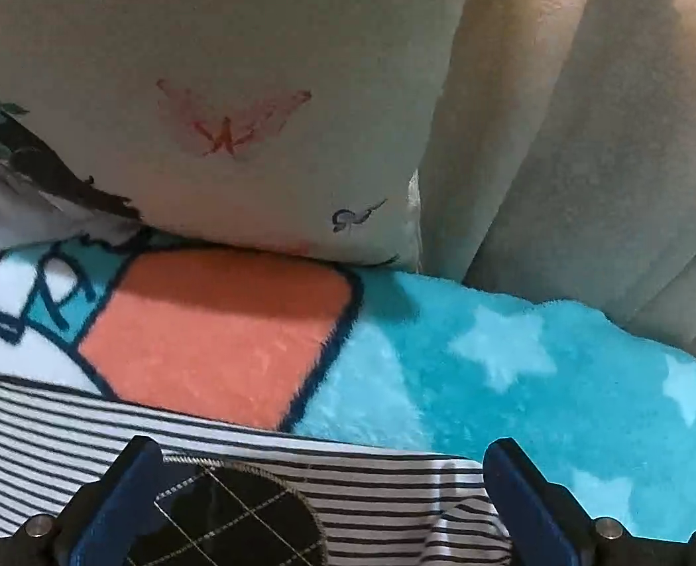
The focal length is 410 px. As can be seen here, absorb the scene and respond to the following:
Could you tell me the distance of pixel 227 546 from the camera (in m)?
0.14

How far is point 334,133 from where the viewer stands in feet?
0.45

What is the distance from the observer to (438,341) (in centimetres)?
20.6

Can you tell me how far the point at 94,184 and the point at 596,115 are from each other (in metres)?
0.23

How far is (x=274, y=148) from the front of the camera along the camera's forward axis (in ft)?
0.45

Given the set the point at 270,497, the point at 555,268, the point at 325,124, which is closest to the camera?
the point at 325,124

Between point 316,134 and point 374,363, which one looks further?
point 374,363

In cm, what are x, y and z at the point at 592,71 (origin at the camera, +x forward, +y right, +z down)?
(14.2, 11.2, -9.8)

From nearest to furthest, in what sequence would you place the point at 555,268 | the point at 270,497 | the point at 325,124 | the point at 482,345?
the point at 325,124 < the point at 270,497 < the point at 482,345 < the point at 555,268

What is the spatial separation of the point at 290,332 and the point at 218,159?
9.6cm

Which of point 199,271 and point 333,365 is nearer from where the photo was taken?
point 333,365

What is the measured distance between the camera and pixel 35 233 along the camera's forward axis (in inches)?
8.65

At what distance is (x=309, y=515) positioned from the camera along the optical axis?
0.493ft

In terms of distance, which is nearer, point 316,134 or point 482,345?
point 316,134

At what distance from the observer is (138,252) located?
8.96 inches

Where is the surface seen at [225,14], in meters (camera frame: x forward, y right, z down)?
(0.086, -0.030, -0.071)

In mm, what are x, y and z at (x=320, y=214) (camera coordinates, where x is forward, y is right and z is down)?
(183, -12, -31)

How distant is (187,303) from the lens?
209 millimetres

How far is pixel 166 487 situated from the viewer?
151mm

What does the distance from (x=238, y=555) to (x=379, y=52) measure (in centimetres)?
19.2

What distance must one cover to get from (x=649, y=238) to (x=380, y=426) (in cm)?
19.5

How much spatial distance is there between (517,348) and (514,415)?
38 mm

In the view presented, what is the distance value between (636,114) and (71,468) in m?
0.32
